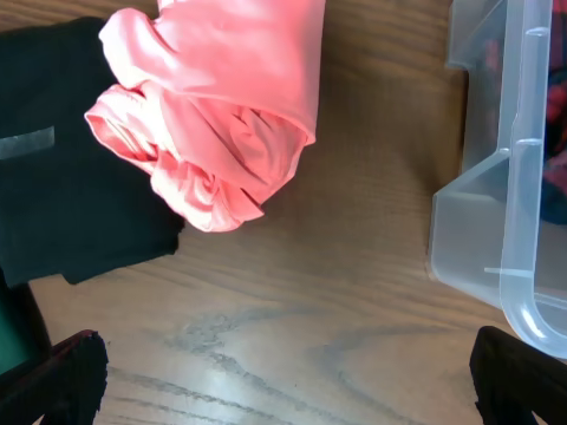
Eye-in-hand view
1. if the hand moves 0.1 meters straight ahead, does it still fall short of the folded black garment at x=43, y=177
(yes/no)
yes
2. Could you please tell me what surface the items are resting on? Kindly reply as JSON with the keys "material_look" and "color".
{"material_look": "wood", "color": "brown"}
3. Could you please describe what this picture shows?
A crumpled pink cloth lies beside a folded black cloth on a wood-grain surface, with a clear plastic bin holding colorful fabric at the right and dark gripper tips at the lower corners.
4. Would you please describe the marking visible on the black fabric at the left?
A grey strip
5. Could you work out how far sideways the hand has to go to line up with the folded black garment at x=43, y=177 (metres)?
0.155 left
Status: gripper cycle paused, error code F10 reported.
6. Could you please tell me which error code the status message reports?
The reported error code is F10.
